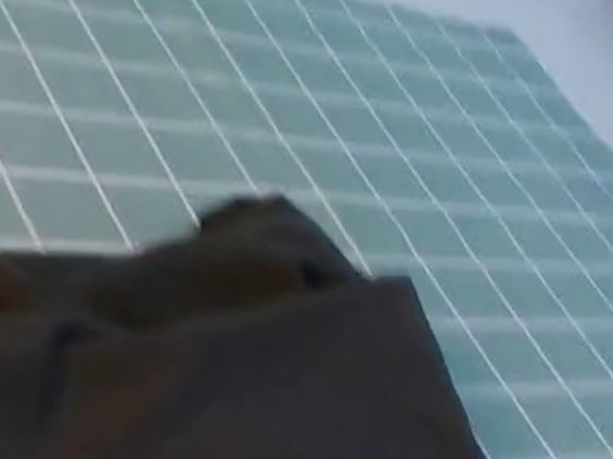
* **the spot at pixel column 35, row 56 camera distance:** 0.697 m
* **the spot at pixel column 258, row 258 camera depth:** 0.580 m
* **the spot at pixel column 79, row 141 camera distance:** 0.659 m
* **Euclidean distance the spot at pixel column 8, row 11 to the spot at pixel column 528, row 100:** 0.391 m
